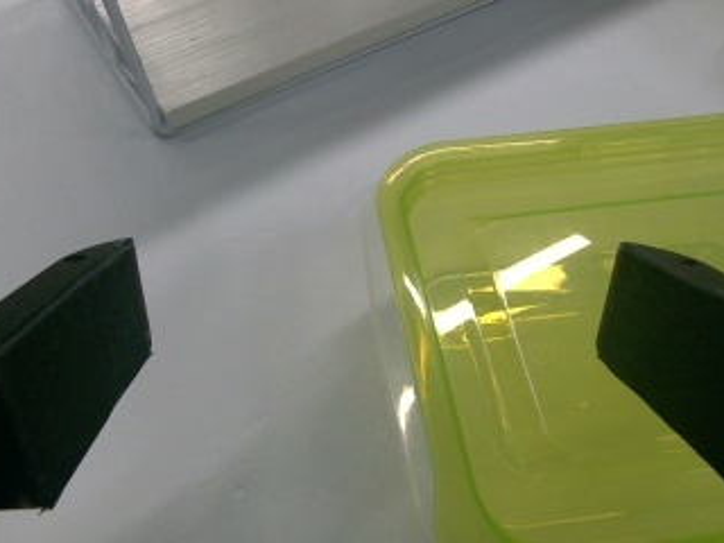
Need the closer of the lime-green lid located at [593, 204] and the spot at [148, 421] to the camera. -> The spot at [148, 421]
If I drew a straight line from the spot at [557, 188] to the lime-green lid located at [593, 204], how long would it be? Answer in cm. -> Approximately 1.6cm
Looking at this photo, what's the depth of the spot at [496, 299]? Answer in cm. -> Approximately 17.3cm
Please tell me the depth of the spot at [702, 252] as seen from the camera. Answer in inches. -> Approximately 7.3in
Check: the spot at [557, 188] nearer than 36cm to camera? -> Yes
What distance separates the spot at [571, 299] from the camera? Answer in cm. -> Approximately 17.4cm
